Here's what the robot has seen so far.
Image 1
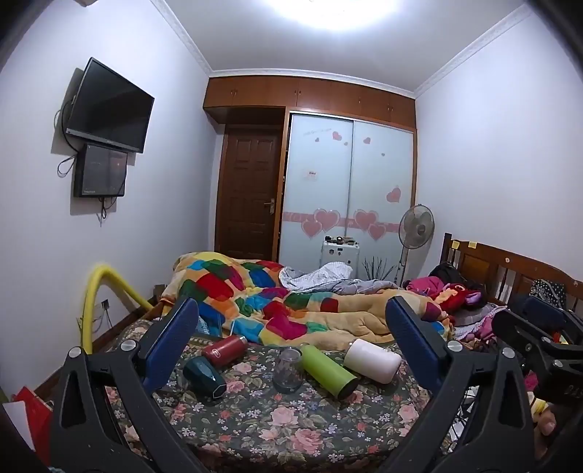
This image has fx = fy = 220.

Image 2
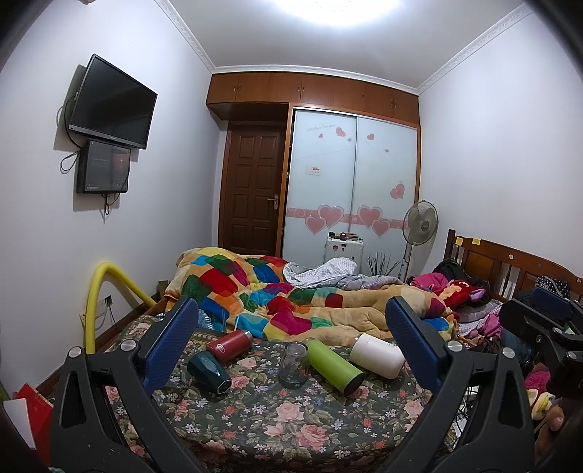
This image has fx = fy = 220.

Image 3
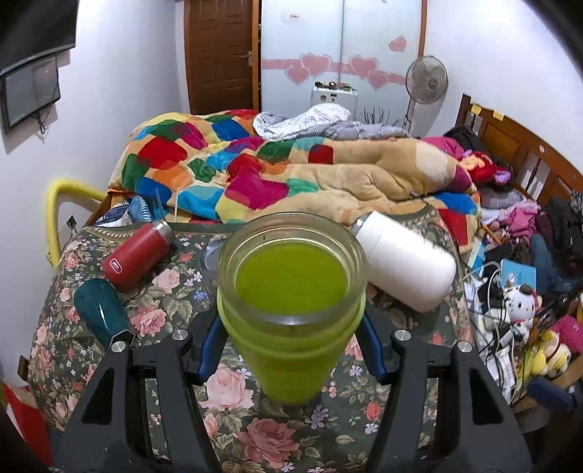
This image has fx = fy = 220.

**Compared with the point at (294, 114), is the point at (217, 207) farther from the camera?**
no

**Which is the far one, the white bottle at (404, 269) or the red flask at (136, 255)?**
the red flask

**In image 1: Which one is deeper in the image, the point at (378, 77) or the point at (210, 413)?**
the point at (378, 77)

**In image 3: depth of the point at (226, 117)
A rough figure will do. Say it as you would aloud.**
three feet

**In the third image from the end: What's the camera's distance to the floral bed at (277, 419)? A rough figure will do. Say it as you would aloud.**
one foot

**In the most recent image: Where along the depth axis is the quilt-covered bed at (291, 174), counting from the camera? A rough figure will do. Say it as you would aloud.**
two feet

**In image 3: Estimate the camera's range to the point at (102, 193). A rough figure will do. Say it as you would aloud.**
three feet

